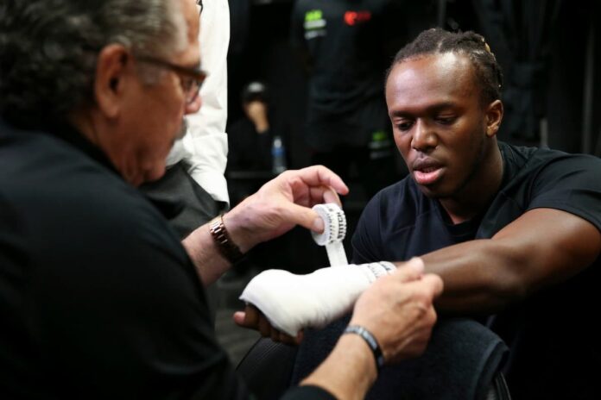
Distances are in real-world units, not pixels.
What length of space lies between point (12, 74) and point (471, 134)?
3.61ft

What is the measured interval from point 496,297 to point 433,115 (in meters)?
0.52

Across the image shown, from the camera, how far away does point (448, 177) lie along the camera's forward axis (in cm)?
177

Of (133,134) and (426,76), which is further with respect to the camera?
(426,76)

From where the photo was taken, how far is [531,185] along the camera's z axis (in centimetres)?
169

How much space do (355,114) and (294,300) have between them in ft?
9.06

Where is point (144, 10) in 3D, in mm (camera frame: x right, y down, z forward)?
(-193, -234, 970)

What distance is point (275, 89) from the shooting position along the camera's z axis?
667 centimetres

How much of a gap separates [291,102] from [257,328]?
5.40 m

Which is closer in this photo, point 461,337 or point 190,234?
point 461,337

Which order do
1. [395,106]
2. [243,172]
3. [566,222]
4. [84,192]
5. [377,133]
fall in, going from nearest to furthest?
[84,192]
[566,222]
[395,106]
[377,133]
[243,172]

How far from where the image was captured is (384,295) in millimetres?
1117

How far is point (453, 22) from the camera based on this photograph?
431cm

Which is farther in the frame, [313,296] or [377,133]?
[377,133]

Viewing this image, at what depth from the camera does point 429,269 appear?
136 cm

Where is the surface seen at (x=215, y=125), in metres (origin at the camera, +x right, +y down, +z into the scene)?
(-0.21, -0.18, 1.90)

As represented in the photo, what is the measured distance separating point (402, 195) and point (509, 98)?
99.9 inches

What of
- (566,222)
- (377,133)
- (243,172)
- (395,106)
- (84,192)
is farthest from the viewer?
(243,172)

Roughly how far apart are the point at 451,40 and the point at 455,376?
916 millimetres

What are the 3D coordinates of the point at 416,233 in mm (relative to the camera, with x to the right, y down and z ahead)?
(268, 77, 1810)

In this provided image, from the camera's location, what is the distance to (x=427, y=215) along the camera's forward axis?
1.83 m

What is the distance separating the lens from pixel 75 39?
3.07 feet

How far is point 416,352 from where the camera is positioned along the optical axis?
1147mm
